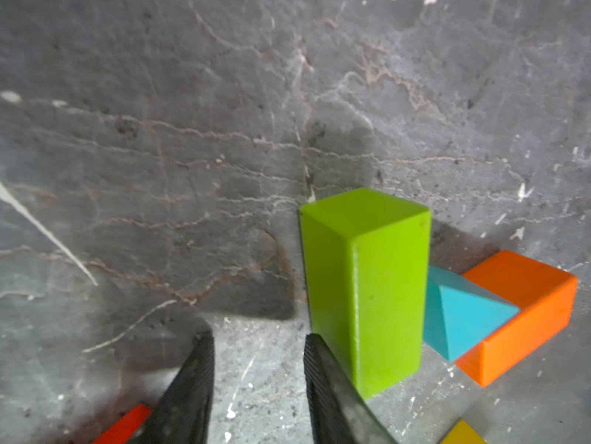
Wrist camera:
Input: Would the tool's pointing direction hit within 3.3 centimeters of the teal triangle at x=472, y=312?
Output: nope
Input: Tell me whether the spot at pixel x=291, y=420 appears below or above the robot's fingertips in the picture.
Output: below
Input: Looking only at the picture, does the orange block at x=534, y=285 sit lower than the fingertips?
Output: nope
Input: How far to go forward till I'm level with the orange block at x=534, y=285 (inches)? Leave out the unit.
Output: 1.0
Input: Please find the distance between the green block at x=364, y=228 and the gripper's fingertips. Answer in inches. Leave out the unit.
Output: 2.4
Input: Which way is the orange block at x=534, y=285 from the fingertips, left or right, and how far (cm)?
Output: 12.8 to the right
